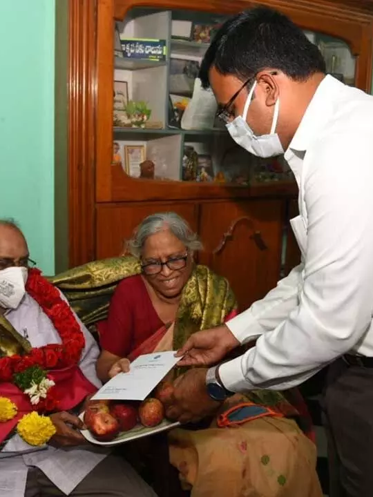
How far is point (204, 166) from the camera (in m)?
3.043
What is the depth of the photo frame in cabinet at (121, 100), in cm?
276.4
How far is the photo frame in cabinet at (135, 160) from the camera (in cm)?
289.6
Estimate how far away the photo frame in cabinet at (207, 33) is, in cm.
283.4
